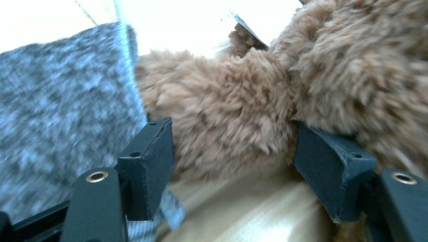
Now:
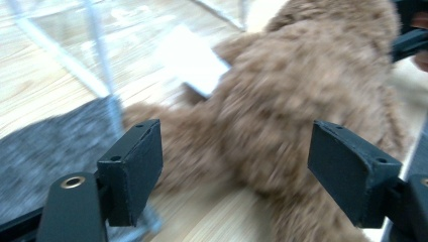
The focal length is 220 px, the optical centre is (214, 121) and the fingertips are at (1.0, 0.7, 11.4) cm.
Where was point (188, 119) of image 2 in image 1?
[234, 70]
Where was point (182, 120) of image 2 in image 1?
[223, 71]
